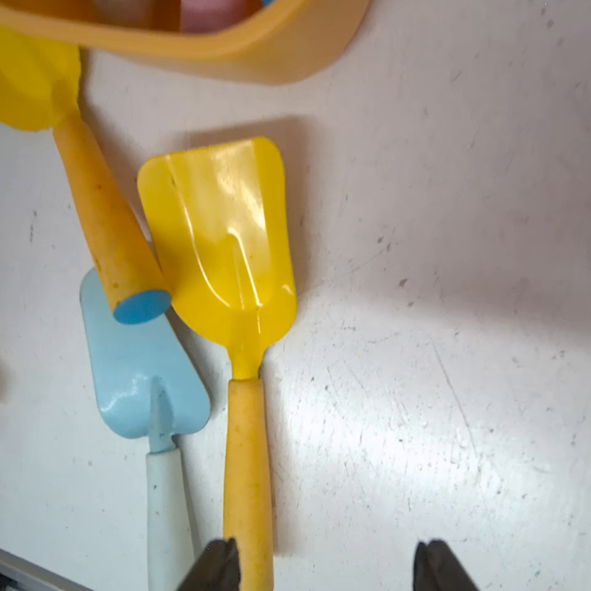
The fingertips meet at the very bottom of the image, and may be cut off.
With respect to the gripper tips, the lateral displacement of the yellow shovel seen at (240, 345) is 5cm to the left.
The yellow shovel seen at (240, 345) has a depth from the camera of 21cm.
